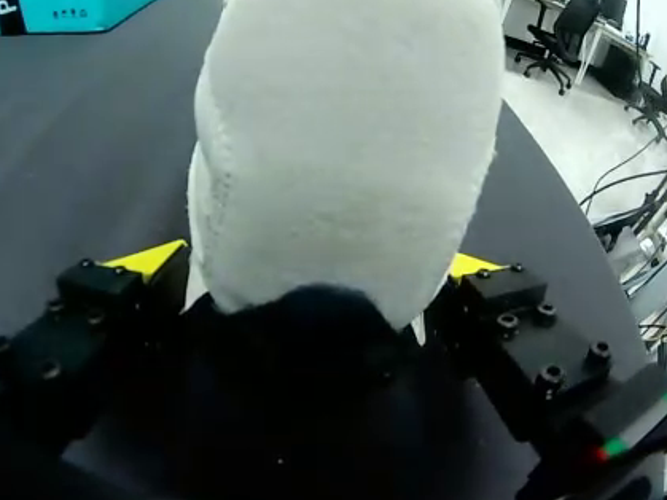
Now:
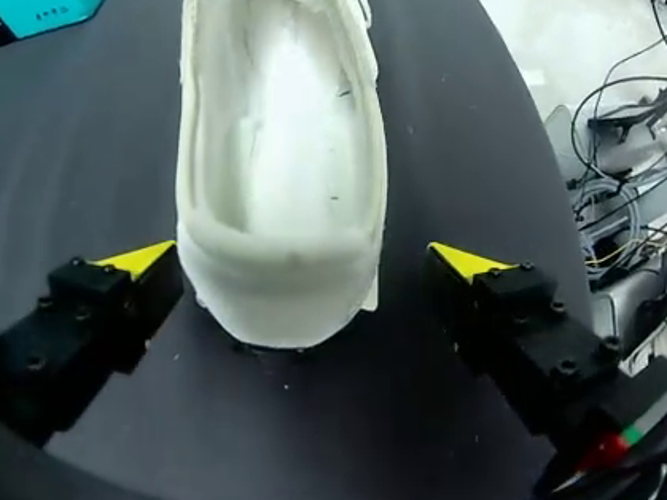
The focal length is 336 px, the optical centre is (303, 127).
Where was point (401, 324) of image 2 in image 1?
[445, 374]
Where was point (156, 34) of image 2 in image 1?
[171, 57]
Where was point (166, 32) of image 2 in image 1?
[181, 57]
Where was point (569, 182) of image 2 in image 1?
hidden
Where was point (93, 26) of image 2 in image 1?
[106, 39]
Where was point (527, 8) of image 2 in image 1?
hidden
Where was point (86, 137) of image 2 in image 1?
[70, 123]
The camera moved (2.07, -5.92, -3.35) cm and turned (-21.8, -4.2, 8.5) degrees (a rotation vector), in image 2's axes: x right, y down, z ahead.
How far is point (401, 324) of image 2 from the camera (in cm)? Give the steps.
In image 1: (445, 374)
Lens distortion: too large to triangulate
Estimated depth ≈ 15.0 cm
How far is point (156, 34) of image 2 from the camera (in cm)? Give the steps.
In image 1: (171, 57)
Lens distortion: too large to triangulate
Estimated depth ≈ 27.5 cm
